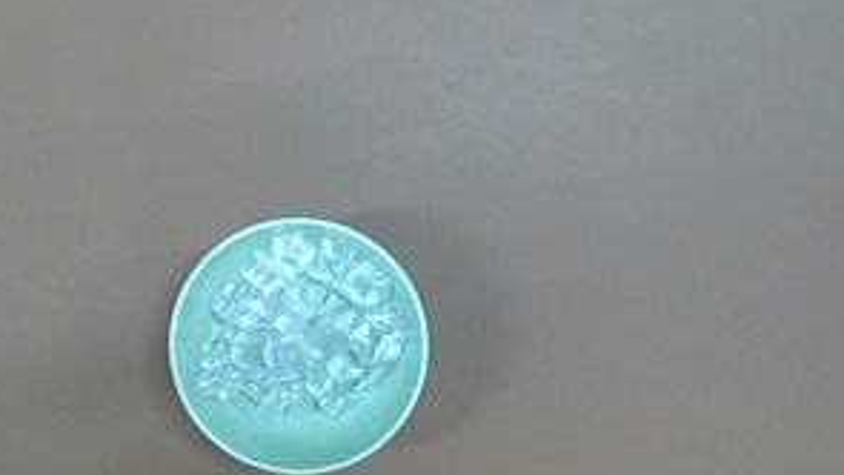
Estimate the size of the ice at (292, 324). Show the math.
Physical size ≈ 10.2 cm
Edge pixels: (215, 295), (394, 363)
Size in pixels = sqrt((394 - 215)^2 + (363 - 295)^2) = 191 px
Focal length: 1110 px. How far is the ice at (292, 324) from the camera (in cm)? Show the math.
Depth = focal length * physical size / size in pixels = 1110 * 10.2 / 191 = 59.3 cm
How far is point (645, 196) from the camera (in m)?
0.611
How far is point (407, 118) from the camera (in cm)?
60.8
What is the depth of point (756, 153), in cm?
60.6
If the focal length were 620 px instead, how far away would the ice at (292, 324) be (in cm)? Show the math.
Depth = focal length * physical size / size in pixels = 620 * 10.2 / 191 = 33.1 cm
